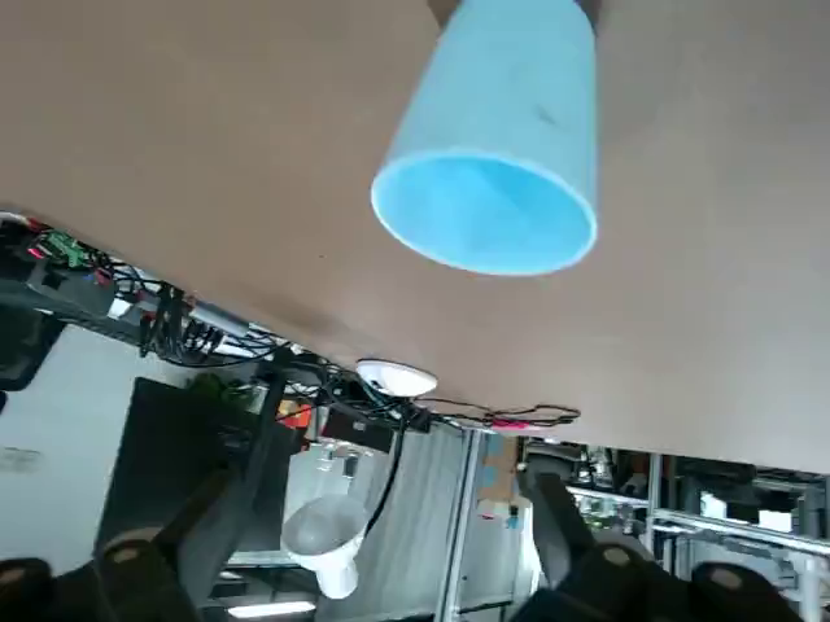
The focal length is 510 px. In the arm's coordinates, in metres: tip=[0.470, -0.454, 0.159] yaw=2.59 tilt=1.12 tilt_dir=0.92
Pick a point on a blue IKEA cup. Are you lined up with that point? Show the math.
Blue IKEA cup: at (485, 182)
Where the gripper would land, going straight down: (459, 172)
Gap right in the image ≈ 0.010 m
Gap up in the image ≈ -0.005 m
Image right, in the arm's axes = (cos(yaw), sin(yaw)) = (cos(2.59), sin(2.59)) = (-0.852, 0.524)
Image up, in the arm's axes = (-sin(yaw), cos(yaw)) = (-0.524, -0.852)
Move = gap right · image right + gap up · image up = 0.010 · (-0.852, 0.524) + (-0.005) · (-0.524, -0.852) = (-0.006, 0.010) m
Target = tip + move = (0.470, -0.454) + (-0.006, 0.010) = (0.464, -0.444) m
Distance to move = √((-0.006)² + 0.010²) = 0.012 m
Lined up (within 0.02 m)? 0.012 < 0.02, so yes
